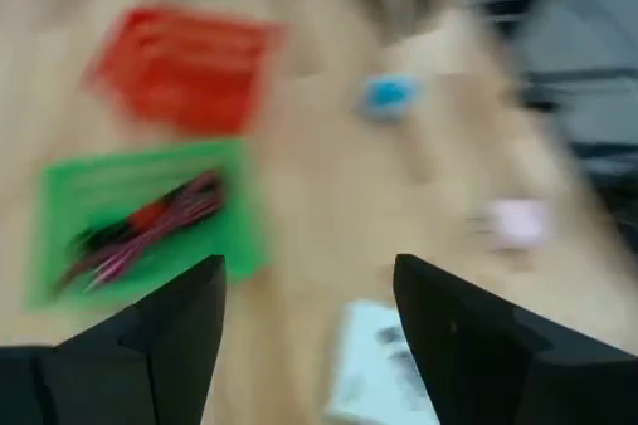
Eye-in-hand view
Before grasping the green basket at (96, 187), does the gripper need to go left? Yes
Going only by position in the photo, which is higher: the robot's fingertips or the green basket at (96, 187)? The green basket at (96, 187)
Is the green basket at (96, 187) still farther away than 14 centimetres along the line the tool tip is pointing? Yes
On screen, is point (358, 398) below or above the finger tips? Below
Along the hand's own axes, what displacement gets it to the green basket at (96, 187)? Left 16.0 centimetres, down 4.7 centimetres, forward 22.1 centimetres
